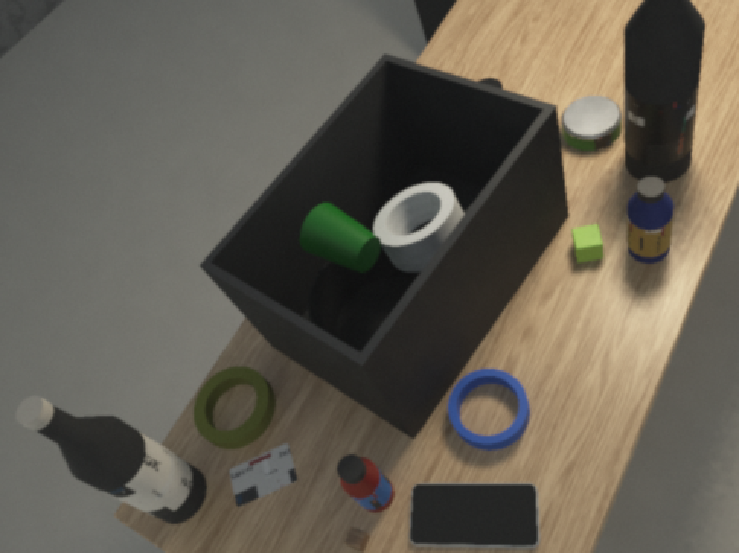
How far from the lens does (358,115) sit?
0.959m

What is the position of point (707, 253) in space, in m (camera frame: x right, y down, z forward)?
(0.432, -0.029, 0.917)

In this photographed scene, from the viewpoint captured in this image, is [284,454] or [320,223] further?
[284,454]

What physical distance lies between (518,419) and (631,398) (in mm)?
135

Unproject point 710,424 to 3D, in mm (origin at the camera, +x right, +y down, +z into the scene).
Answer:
(662, 287, 1399)

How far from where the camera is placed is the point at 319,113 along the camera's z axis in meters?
2.198

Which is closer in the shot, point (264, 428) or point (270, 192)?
point (270, 192)

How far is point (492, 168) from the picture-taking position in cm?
100.9

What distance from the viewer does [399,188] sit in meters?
1.108

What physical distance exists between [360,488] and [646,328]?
1.318ft

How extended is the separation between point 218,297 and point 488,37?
1.030 m

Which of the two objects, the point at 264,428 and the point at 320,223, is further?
the point at 264,428

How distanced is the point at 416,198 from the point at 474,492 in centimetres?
36.5

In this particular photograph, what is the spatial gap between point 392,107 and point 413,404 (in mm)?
420

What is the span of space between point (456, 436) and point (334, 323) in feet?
0.781

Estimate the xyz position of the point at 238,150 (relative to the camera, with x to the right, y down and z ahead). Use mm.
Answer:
(-406, -391, 2217)

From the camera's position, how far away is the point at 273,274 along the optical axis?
95.7cm

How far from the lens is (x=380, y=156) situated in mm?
1034

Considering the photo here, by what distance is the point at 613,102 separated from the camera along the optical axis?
3.430 ft

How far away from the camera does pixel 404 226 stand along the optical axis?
36.88 inches

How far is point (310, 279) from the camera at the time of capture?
1.024m
